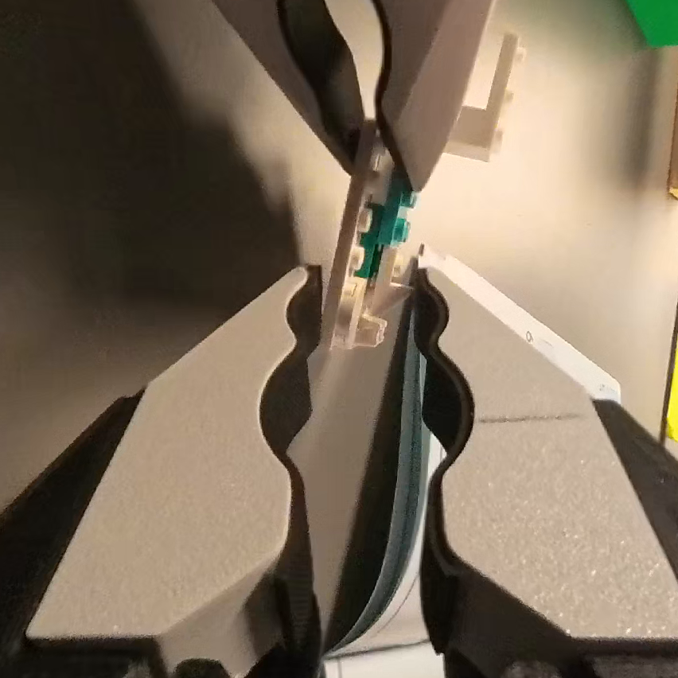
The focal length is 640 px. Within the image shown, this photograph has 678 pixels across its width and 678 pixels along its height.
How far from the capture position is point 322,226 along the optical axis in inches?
6.43

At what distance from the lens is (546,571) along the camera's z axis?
6.9 cm

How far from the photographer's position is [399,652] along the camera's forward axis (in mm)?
201

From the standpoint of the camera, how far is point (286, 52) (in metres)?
0.114

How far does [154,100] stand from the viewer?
0.125 metres

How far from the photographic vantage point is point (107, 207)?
0.391ft

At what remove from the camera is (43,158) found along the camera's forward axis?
110mm
